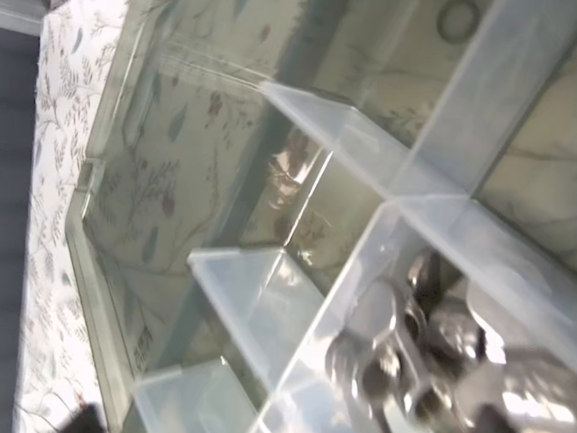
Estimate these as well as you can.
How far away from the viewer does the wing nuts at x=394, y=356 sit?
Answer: approximately 5.7 in
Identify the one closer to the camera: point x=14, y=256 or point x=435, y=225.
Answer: point x=435, y=225
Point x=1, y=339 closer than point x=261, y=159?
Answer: no
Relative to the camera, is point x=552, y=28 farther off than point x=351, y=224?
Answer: no
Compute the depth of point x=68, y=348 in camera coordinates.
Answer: approximately 16.5 in
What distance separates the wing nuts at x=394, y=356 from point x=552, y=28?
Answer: approximately 4.0 in
